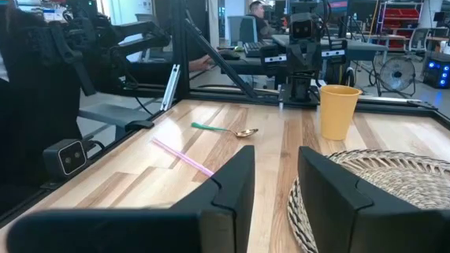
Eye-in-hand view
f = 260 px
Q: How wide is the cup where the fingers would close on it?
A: 6.6 centimeters
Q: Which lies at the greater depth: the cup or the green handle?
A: The green handle
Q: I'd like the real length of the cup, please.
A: 11.8 centimeters
